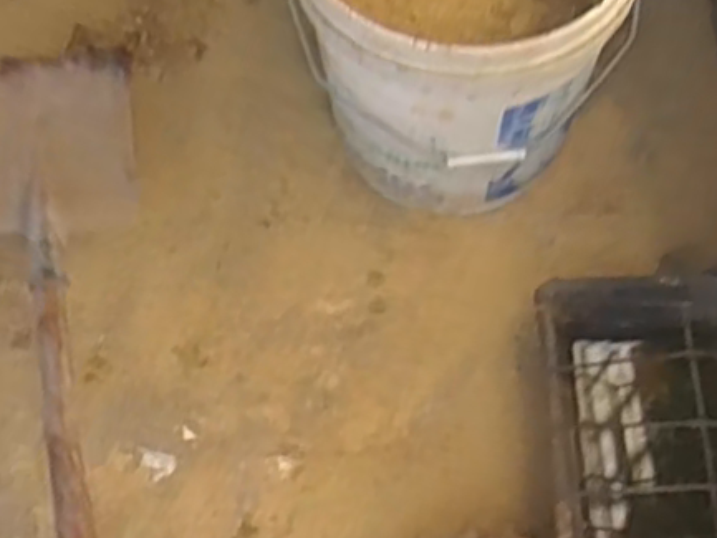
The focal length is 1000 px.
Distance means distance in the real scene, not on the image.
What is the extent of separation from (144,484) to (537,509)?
37.5 cm

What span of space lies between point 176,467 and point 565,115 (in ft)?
1.666

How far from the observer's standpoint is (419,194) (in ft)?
3.441

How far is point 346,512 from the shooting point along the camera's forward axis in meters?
0.971

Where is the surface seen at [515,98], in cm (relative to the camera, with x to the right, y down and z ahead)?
(13.5, -14.7, 85.1)

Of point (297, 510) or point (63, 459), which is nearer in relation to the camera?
point (63, 459)

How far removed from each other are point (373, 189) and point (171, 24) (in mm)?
327

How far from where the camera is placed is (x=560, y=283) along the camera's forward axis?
3.224 feet

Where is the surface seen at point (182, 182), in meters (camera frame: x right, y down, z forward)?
(-0.193, -0.096, 1.102)

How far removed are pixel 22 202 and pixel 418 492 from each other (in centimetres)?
47.5

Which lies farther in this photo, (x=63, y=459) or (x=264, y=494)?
(x=264, y=494)

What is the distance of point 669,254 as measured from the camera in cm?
108.6

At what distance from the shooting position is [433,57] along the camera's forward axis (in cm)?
78.5

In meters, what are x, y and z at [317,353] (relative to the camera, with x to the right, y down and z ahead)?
(-0.042, 0.085, 1.033)

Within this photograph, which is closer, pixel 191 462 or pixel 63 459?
pixel 63 459

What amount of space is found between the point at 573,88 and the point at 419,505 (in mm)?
418

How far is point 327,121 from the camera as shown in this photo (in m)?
1.120

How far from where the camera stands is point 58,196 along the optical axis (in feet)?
3.370

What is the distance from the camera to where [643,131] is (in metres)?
1.129

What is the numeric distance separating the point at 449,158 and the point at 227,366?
31.4 centimetres

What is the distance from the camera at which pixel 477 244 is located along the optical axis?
1068 mm
